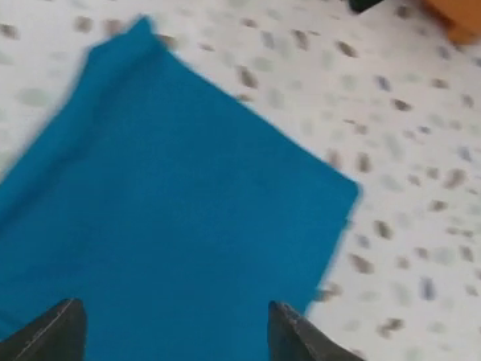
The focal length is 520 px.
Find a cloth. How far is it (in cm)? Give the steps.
Pixel: (160, 206)
Edges: (22, 157), (306, 305)
Apparent size = sqrt((306 - 22)**2 + (305 - 157)**2) = 320 px
Physical size ~ 21.4 cm
Distance = focal length * physical size / apparent size = 520 * 21.4 / 320 = 34.8 cm
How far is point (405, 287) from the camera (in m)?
0.41
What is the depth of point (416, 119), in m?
0.47
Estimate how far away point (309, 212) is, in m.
0.39
